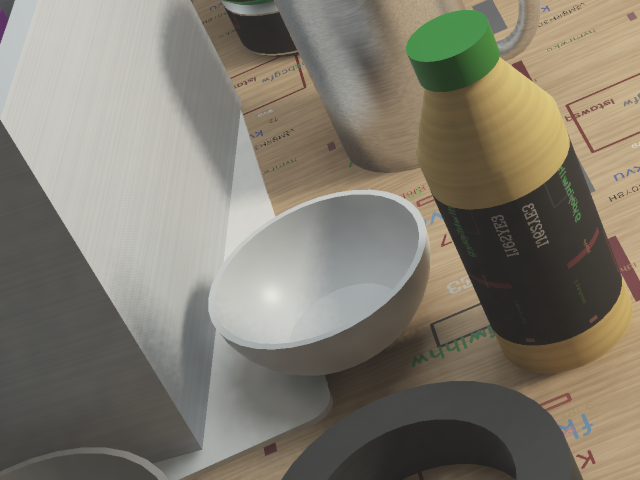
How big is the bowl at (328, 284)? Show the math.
True size ≈ 9.0 cm
Endpoints: (223, 337), (427, 235)
Size in pixels = sqrt((427 - 223)^2 + (337 - 235)^2) = 228 px
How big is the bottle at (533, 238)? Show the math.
True size ≈ 14.5 cm
Endpoints: (436, 17), (588, 363)
Size in pixels = sqrt((588 - 436)^2 + (363 - 17)^2) = 378 px
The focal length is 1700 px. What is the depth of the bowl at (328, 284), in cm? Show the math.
Distance from the camera = focal length * true size / size in pixels = 1700 * 9.0 / 228 = 67.1 cm
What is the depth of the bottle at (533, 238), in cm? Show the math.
Distance from the camera = focal length * true size / size in pixels = 1700 * 14.5 / 378 = 65.2 cm
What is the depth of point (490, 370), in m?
0.658
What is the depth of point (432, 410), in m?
0.616
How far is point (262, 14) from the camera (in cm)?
89.6
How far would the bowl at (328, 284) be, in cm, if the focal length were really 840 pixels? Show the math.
Distance from the camera = focal length * true size / size in pixels = 840 * 9.0 / 228 = 33.2 cm
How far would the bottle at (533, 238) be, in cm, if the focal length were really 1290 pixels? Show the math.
Distance from the camera = focal length * true size / size in pixels = 1290 * 14.5 / 378 = 49.5 cm
